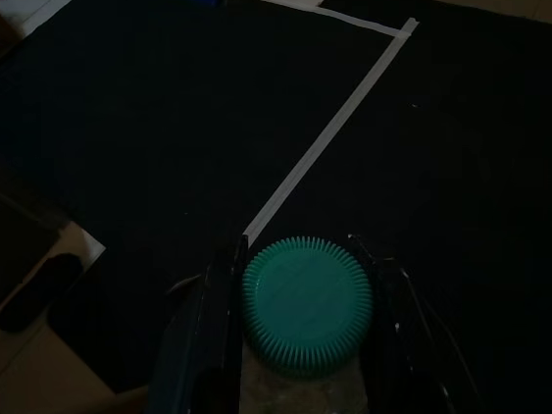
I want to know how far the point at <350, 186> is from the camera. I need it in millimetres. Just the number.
959
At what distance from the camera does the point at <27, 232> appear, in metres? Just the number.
0.965
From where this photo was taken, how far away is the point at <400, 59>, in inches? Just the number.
44.5
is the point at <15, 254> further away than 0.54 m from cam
yes
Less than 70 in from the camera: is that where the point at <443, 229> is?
yes
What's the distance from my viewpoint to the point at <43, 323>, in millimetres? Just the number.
943
